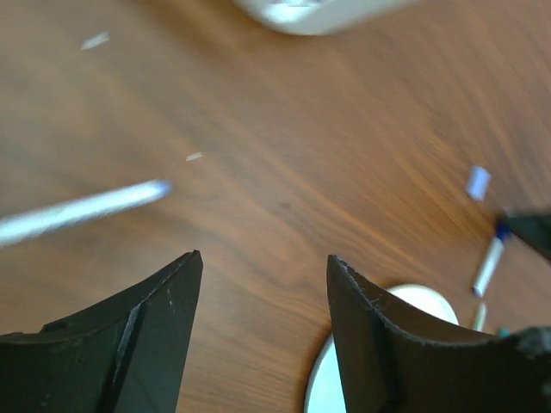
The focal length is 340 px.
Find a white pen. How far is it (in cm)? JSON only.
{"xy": [496, 249], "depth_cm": 41.0}
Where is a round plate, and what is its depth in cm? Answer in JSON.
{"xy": [324, 393], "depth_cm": 30.5}
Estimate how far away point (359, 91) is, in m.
0.29
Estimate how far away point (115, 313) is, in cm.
8.4
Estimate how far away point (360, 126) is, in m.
0.29
